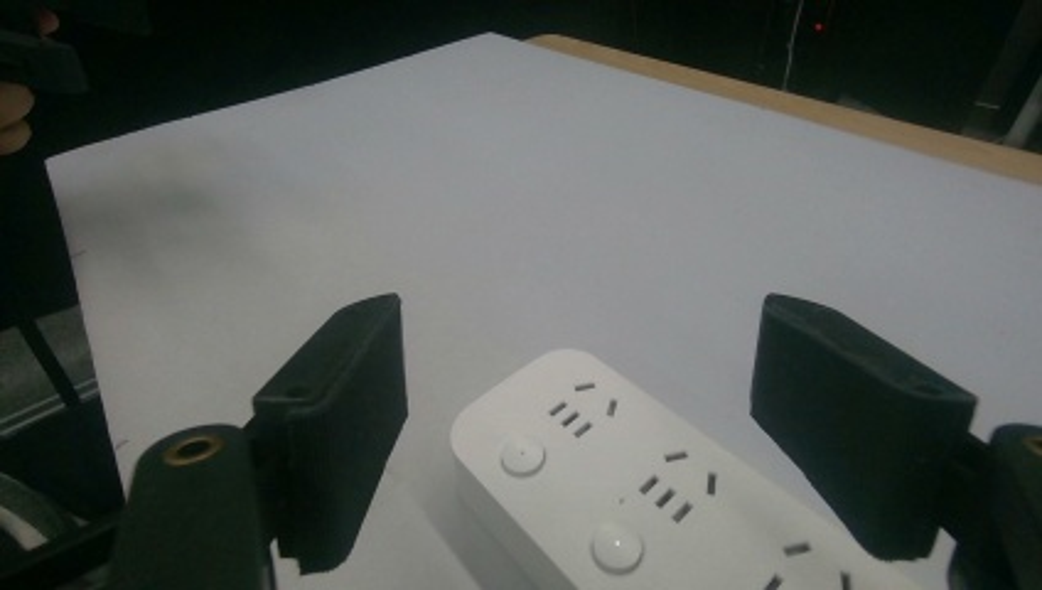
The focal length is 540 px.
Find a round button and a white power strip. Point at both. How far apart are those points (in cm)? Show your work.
Round button: at (618, 546), depth: about 15.3 cm
White power strip: at (613, 497), depth: about 16.6 cm
Offset in the image plane: about 0.9 cm
Depth offset = 16.6 - 15.3 = 1.3 cm
Total distance = sqrt(offset in the image plane^2 + depth offset^2) = sqrt(0.9^2 + 1.3^2) = 1.6 cm
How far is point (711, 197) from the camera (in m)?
0.361
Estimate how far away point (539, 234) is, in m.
0.338
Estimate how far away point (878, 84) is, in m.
1.740
